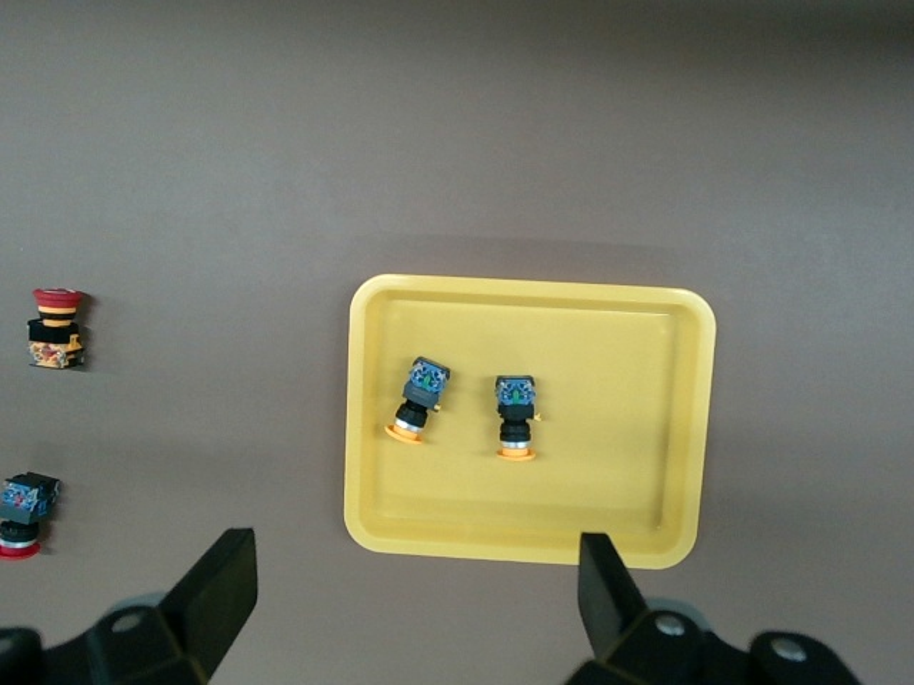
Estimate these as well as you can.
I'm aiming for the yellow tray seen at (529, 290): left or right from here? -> right
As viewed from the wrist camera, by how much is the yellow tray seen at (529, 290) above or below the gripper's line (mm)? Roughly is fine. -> up 69 mm
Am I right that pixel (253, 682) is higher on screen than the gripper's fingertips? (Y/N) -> N
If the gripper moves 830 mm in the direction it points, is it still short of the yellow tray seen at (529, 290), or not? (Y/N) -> N
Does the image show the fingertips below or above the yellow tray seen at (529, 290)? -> below
